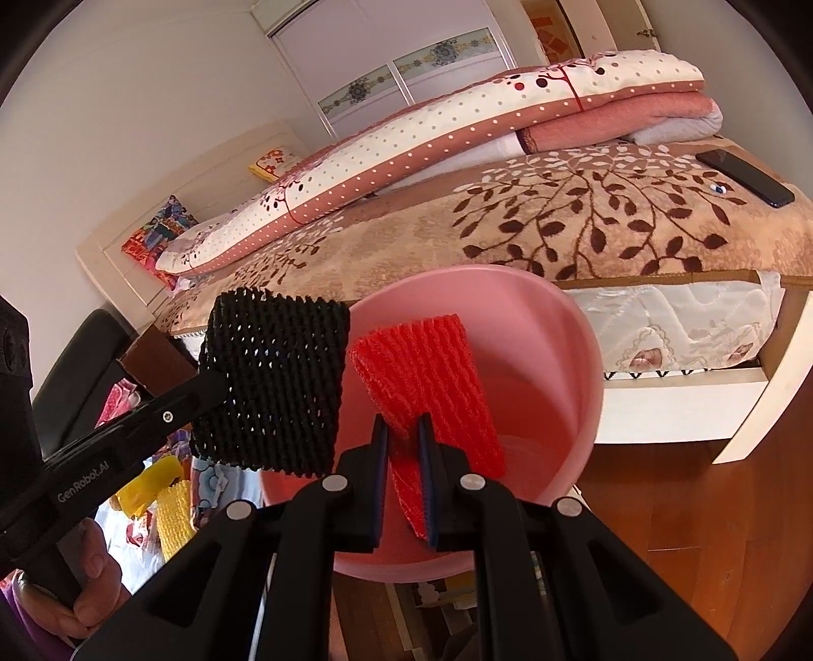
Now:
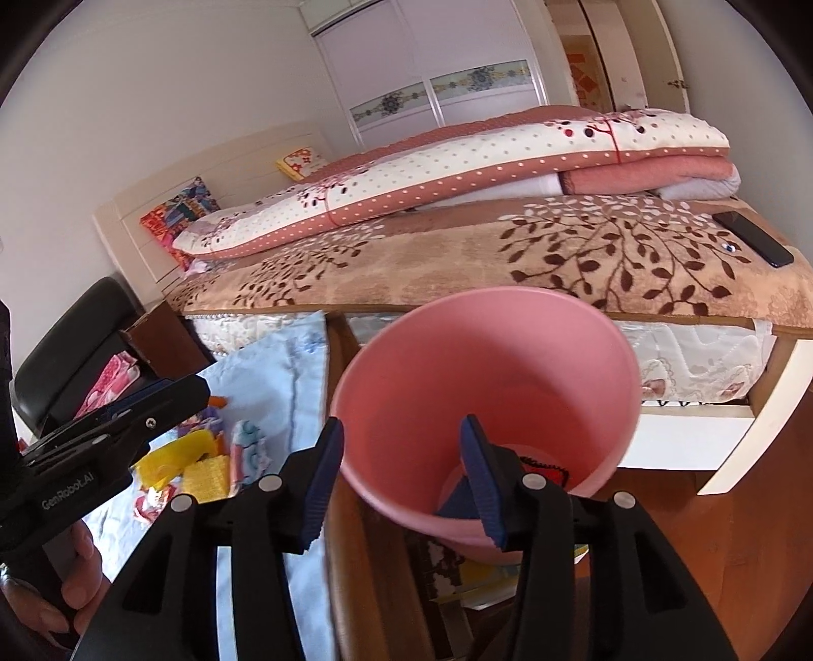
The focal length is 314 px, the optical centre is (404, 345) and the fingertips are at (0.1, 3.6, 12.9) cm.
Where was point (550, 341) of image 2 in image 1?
[503, 322]
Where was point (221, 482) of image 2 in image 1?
[185, 507]
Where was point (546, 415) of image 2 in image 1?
[520, 403]
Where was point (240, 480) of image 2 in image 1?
[197, 504]
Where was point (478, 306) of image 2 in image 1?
[420, 293]
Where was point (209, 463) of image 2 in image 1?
[175, 488]
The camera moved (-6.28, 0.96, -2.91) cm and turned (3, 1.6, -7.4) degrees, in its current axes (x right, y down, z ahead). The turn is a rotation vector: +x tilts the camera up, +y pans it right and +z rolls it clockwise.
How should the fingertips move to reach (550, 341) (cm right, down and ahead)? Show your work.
Same point in image 1: (503, 322)
Lens distortion: too large to triangulate
Depth by eye ≈ 27.3 cm
Right of the camera ≈ 13.8 cm
Down from the camera ≈ -0.4 cm
Offset = (right, down, depth) − fingertips = (13.8, -0.4, 27.3) − (0.1, 3.6, 12.9) = (13.7, -4.0, 14.4) cm
If I closed now, would that point be between the fingertips? no
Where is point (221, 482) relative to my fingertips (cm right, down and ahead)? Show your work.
Same point in image 1: (185, 507)
Lens distortion: too large to triangulate
Depth by eye ≈ 22.2 cm
Right of the camera ≈ -16.0 cm
Down from the camera ≈ 12.1 cm
Offset = (right, down, depth) − fingertips = (-16.0, 12.1, 22.2) − (0.1, 3.6, 12.9) = (-16.1, 8.5, 9.3) cm
If I closed now, would that point be between the fingertips? no
